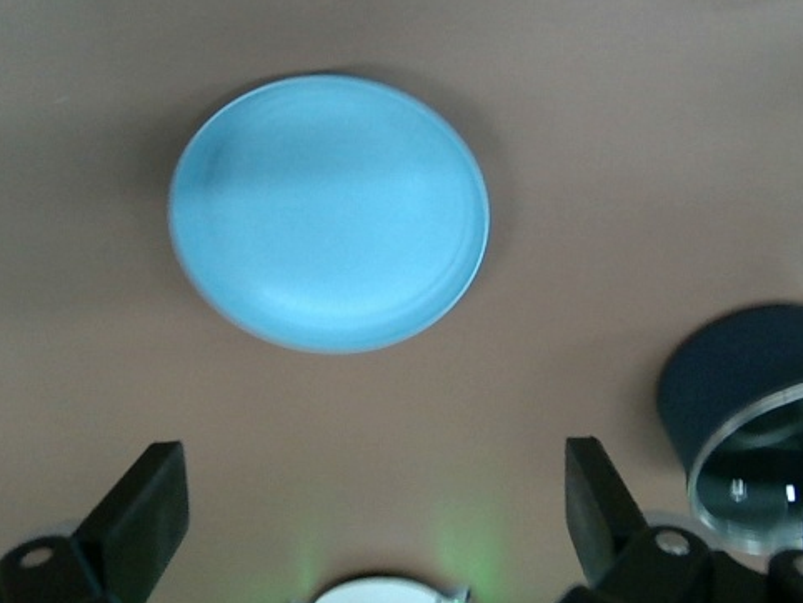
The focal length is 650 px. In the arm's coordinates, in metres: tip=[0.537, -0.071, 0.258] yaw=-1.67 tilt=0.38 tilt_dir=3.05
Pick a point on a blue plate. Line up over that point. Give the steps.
Blue plate: at (329, 210)
Going straight down, the gripper lands at: (395, 108)
Error right in the picture ≈ -0.044 m
Error up in the picture ≈ -0.070 m
Picture right, in the arm's axes = (cos(yaw), sin(yaw)) = (cos(-1.67), sin(-1.67)) = (-0.099, -0.995)
Picture up, in the arm's axes = (-sin(yaw), cos(yaw)) = (0.995, -0.099)
Move = error right · picture right + error up · picture up = -0.044 · (-0.099, -0.995) + (-0.070) · (0.995, -0.099) = (-0.065, 0.051) m
Target = tip + move = (0.537, -0.071) + (-0.065, 0.051) = (0.472, -0.020) m
Length of the move = √((-0.065)² + 0.051²) = 0.083 m
Lined up before moving (within 0.02 m)? 0.083 ≥ 0.02, so no
